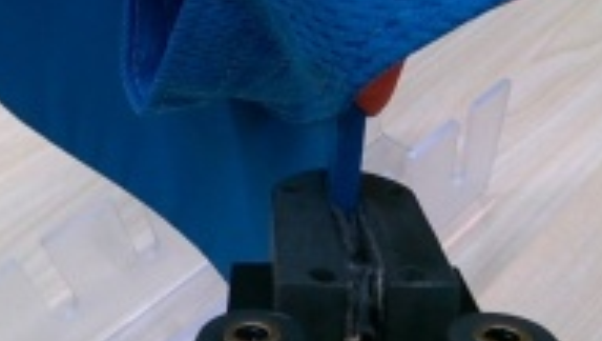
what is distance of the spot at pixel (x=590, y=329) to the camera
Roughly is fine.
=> 27 cm
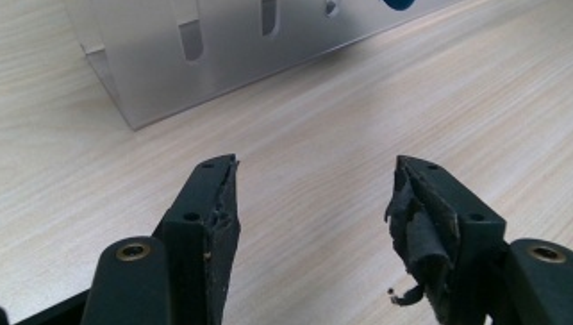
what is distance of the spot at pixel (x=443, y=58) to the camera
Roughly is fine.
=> 24 cm
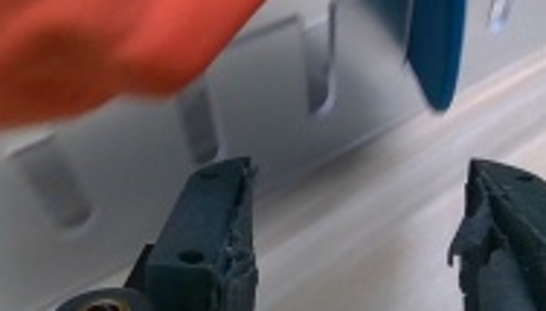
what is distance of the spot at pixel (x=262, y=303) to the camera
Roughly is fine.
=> 19 cm
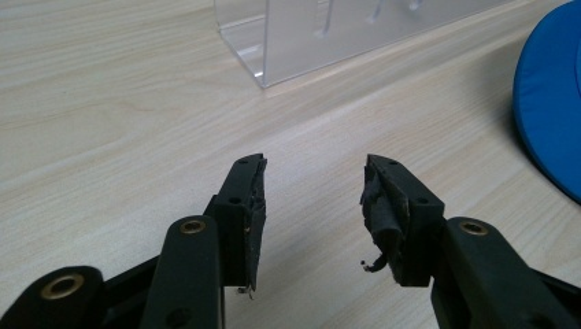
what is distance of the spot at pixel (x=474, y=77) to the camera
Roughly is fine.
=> 21 cm
